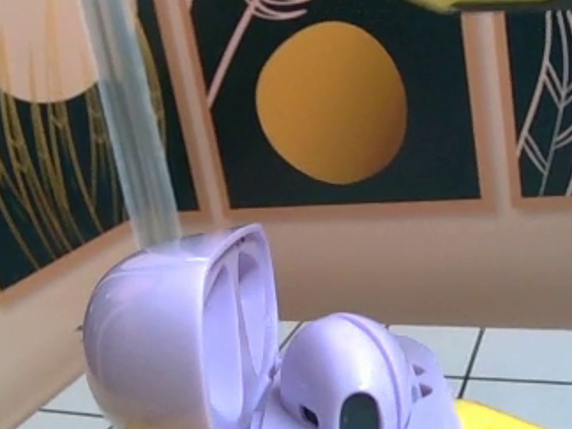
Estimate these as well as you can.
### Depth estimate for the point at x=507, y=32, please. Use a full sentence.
The distance from the camera to the point at x=507, y=32 is 659mm.

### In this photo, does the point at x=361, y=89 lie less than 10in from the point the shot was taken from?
Nope.

